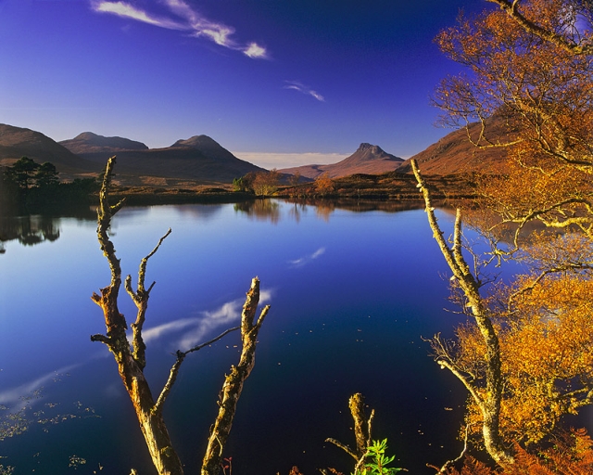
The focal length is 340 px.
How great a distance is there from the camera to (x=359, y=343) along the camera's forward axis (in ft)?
81.7

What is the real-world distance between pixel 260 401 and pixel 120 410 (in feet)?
23.5

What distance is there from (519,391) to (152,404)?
19.1m

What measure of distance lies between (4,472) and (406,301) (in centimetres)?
2948

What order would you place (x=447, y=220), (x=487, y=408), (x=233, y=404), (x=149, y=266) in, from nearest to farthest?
(x=233, y=404) → (x=487, y=408) → (x=149, y=266) → (x=447, y=220)

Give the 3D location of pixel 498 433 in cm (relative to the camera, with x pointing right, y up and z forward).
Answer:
(449, -436, 761)

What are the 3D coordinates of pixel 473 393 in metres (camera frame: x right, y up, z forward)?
(4.02, -3.56, 7.79)

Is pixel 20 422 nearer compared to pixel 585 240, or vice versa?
pixel 20 422

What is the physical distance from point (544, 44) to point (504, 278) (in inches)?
1257

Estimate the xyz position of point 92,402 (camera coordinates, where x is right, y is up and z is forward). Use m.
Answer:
(-10.81, -8.70, 18.09)

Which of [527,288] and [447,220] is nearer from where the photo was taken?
[527,288]

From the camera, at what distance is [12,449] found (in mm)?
14148

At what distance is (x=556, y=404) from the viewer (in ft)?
52.9

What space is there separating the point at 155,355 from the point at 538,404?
879 inches

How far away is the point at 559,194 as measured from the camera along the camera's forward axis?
511 inches

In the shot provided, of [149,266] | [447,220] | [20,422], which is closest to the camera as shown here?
[20,422]

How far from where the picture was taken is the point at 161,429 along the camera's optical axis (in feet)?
20.1

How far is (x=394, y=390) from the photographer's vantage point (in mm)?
19641

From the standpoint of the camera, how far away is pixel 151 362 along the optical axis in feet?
73.4

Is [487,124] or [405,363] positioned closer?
[487,124]

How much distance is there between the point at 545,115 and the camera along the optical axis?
810 centimetres

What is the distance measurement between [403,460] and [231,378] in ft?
42.3

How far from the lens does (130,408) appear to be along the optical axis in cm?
1786
